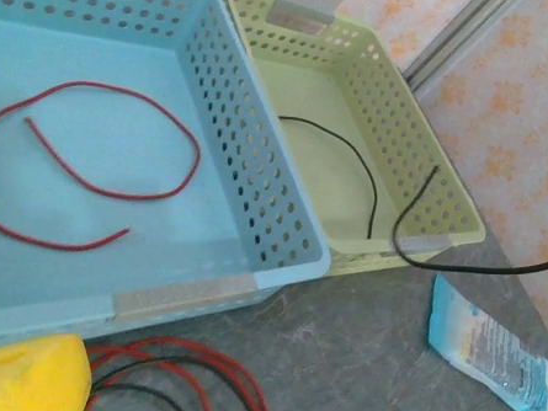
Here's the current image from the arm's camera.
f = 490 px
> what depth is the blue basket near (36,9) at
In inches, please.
15.2 inches
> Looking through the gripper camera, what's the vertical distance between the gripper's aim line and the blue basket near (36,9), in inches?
1.0 inches up
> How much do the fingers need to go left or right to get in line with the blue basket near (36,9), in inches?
9.1 inches to the left
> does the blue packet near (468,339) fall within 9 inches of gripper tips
no
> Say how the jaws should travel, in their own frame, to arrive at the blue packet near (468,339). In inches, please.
5.7 inches to the right, 11.0 inches down and 11.5 inches forward
